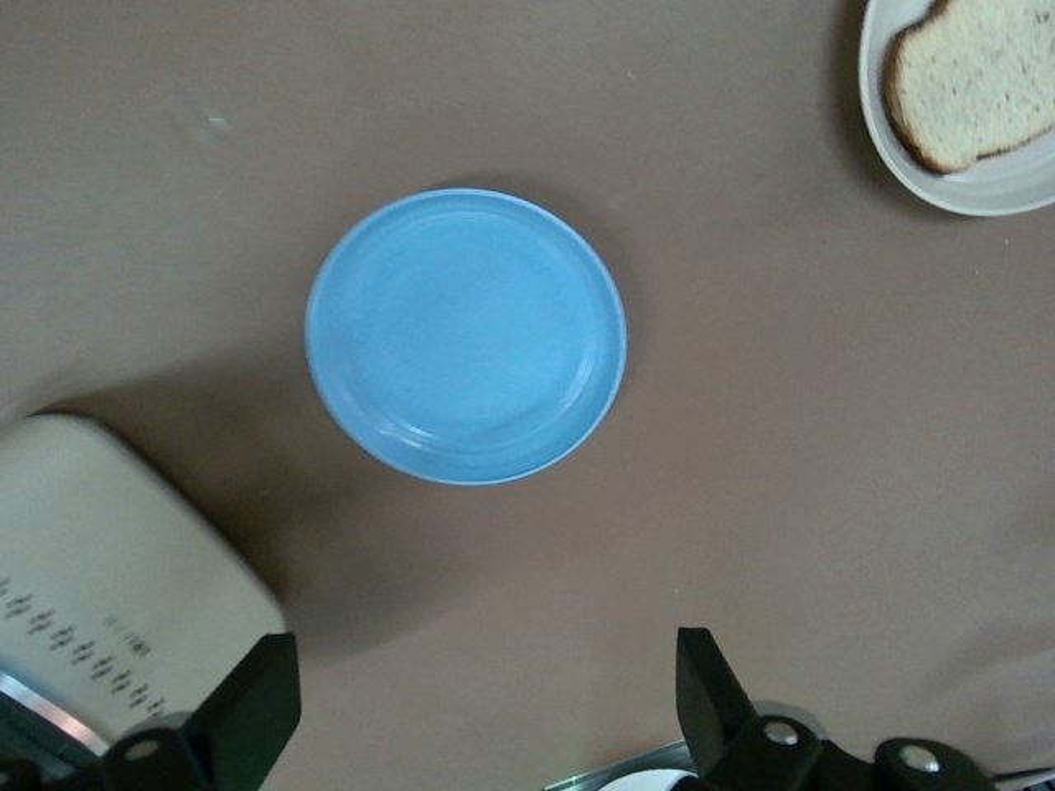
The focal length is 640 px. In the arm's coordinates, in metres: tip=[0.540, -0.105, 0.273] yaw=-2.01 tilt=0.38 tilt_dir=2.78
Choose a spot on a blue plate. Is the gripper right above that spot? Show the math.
Blue plate: pixel (467, 330)
Where the gripper would land: (501, 308)
Offset right in the image ~ -0.022 m
Offset up in the image ~ -0.014 m
Image right, in the arm's axes = (cos(yaw), sin(yaw)) = (cos(-2.01), sin(-2.01)) = (-0.425, -0.905)
Image up, in the arm's axes = (-sin(yaw), cos(yaw)) = (0.905, -0.425)
Move = offset right * image right + offset up * image up = -0.022 * (-0.425, -0.905) + (-0.014) * (0.905, -0.425) = (-0.003, 0.026) m
Target = tip + move = (0.540, -0.105) + (-0.003, 0.026) = (0.537, -0.079) m
Distance to move = sqrt((-0.003)**2 + 0.026**2) = 0.026 m
Lined up (within 0.02 m)? 0.026 >= 0.02, so no
